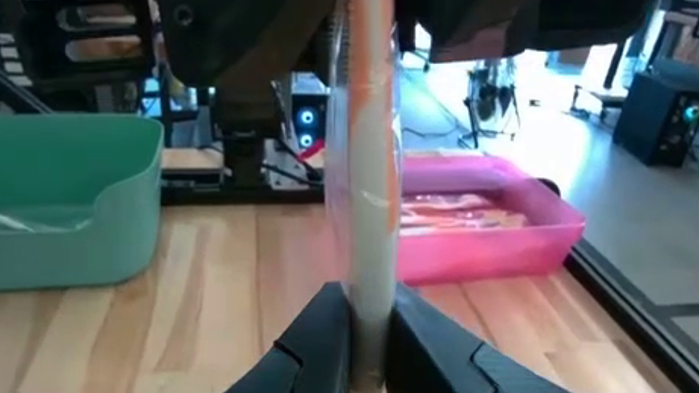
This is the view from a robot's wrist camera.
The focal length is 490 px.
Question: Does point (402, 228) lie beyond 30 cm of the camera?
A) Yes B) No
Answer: A)

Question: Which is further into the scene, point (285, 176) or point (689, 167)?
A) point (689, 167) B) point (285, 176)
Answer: A)

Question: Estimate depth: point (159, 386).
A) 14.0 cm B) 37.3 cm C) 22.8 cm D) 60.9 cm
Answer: B)

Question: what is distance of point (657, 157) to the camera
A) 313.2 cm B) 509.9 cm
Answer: A)

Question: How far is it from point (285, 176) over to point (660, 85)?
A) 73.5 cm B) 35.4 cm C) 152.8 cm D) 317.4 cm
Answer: D)

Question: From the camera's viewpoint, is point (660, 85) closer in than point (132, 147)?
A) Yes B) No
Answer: B)

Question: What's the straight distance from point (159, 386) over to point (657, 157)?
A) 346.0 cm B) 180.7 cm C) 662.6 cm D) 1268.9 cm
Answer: A)

